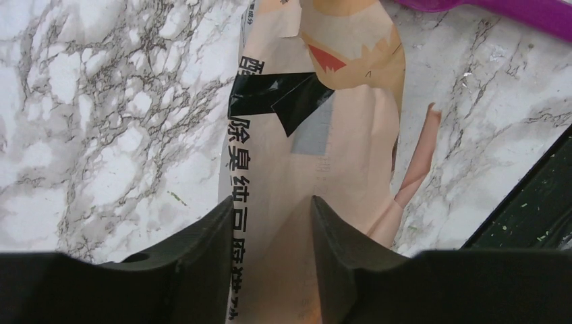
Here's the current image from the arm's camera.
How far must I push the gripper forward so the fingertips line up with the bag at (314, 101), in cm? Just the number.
3
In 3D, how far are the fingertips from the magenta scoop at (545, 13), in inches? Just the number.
10
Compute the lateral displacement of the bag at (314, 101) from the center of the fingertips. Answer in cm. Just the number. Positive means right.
2
